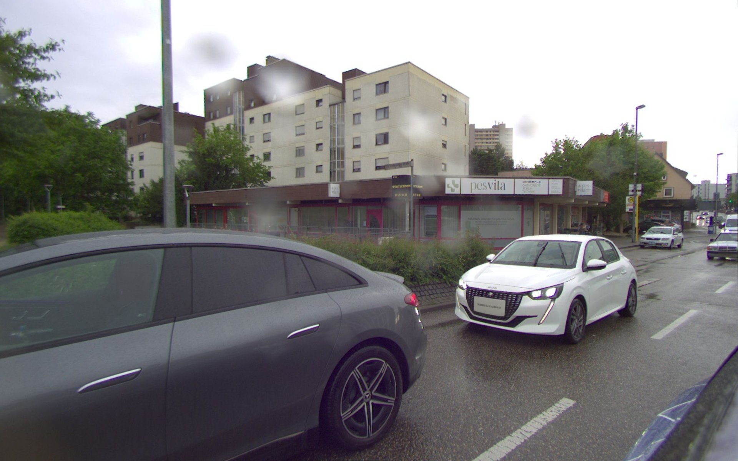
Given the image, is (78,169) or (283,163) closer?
(78,169)

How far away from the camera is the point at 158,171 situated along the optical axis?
60.3m

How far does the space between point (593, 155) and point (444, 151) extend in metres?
16.2

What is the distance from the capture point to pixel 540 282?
198 inches

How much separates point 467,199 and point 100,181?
1375 inches

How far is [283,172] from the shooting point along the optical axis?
53.3m

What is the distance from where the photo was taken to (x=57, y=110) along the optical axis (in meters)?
6.11

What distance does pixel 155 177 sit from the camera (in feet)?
196

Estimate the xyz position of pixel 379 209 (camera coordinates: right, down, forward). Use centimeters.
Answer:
(95, -100, 2410)

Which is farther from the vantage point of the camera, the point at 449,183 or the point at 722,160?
the point at 722,160

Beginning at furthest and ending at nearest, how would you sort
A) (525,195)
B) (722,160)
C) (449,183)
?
(722,160)
(525,195)
(449,183)

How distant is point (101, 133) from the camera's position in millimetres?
36146

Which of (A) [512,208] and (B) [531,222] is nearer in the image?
(A) [512,208]

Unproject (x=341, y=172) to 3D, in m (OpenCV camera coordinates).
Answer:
(-2.75, -6.20, 46.06)

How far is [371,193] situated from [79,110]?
1734 cm

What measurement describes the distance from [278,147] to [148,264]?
53.8 meters

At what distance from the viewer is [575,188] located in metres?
22.1

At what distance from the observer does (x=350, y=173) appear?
45.5 m

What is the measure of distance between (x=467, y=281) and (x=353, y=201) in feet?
65.5

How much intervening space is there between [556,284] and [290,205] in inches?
1011

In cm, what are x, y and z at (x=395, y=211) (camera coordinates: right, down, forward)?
(196, -90, 2380)

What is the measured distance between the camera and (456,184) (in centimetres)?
2019

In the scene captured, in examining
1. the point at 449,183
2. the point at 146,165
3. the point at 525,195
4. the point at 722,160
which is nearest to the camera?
the point at 449,183
